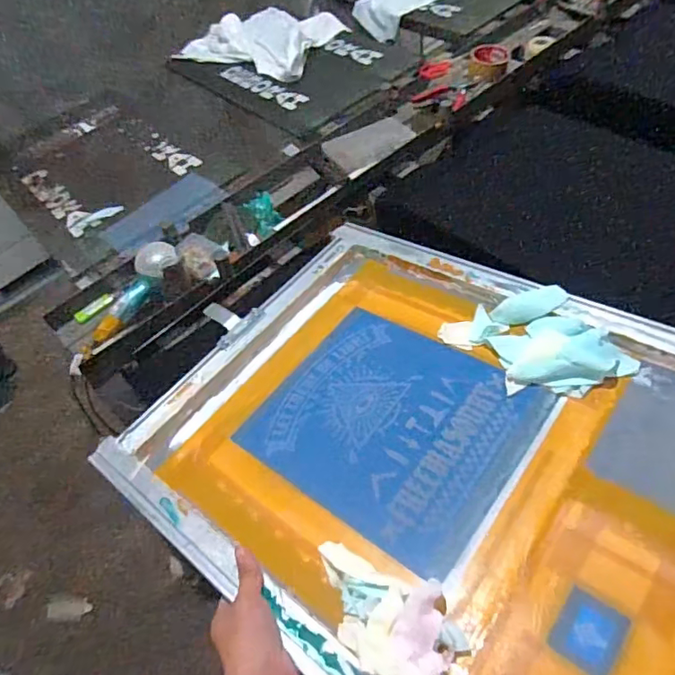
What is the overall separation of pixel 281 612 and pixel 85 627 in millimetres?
1350

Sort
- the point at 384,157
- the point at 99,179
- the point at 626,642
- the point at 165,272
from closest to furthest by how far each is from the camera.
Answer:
the point at 626,642 → the point at 165,272 → the point at 384,157 → the point at 99,179

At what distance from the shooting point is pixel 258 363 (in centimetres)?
79.0

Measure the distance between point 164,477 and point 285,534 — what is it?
17.6 centimetres

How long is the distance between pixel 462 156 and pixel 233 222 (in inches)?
18.61

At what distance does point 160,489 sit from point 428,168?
76.5 centimetres

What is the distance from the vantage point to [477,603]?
51.9 centimetres

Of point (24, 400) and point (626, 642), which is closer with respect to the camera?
point (626, 642)

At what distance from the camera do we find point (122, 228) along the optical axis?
1.080 meters

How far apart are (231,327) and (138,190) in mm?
514

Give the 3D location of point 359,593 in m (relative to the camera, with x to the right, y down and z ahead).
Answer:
(0.022, 0.247, 0.532)

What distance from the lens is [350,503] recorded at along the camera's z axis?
24.09 inches

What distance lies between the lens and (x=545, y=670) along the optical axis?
0.476 meters

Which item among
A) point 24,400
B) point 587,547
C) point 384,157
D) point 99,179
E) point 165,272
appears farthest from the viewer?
point 24,400

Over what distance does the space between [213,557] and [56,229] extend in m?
0.844

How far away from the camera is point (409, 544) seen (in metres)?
0.571

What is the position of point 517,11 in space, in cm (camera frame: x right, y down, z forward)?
(47.0, -85.0, 138.8)

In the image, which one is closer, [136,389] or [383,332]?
[383,332]

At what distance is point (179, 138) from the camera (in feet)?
4.066

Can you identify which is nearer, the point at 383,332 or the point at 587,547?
the point at 587,547

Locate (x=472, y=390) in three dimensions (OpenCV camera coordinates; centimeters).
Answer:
(16.8, 6.5, 67.8)

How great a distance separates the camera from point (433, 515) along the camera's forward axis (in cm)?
58.5

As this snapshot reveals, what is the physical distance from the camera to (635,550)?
51.8 centimetres
